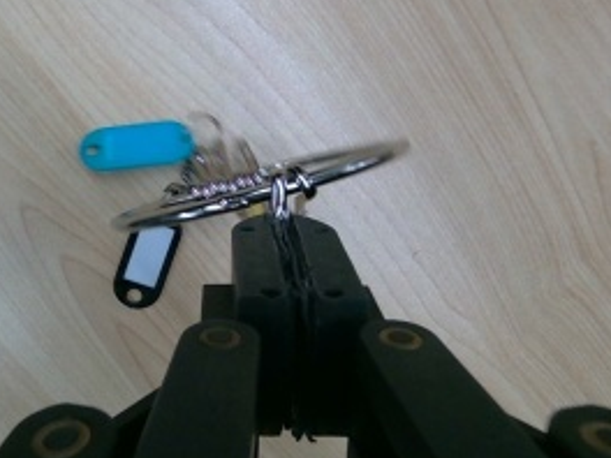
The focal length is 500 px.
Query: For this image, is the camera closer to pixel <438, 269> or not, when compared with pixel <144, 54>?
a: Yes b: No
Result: b
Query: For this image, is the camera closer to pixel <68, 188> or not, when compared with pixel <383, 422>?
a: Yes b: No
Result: b
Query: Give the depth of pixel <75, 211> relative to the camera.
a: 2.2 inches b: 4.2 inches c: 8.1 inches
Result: c
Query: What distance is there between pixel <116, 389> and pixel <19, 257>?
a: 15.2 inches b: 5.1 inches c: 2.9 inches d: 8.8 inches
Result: c
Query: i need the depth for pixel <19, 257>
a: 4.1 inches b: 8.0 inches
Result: b
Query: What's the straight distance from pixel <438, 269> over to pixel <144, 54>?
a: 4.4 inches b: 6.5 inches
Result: b
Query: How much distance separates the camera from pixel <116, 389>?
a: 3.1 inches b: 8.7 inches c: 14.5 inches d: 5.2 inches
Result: b
